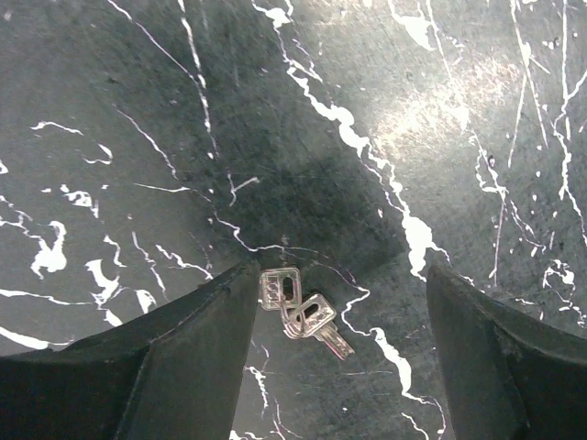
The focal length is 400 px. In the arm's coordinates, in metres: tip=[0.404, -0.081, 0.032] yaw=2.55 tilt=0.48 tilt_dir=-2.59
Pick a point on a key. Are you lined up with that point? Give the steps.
Key: at (280, 280)
Going straight down, the gripper lands at: (334, 254)
Offset right in the picture ≈ -0.022 m
Offset up in the picture ≈ -0.009 m
Picture right, in the arm's axes = (cos(yaw), sin(yaw)) = (cos(2.55), sin(2.55)) = (-0.830, 0.558)
Picture up, in the arm's axes = (-sin(yaw), cos(yaw)) = (-0.558, -0.830)
Move = offset right × picture right + offset up × picture up = -0.022 × (-0.830, 0.558) + (-0.009) × (-0.558, -0.830) = (0.023, -0.005) m
Target = tip + move = (0.404, -0.081) + (0.023, -0.005) = (0.427, -0.086) m
Length of the move = √(0.023² + (-0.005)²) = 0.024 m
Lined up (within 0.02 m)? 0.024 ≥ 0.02, so no
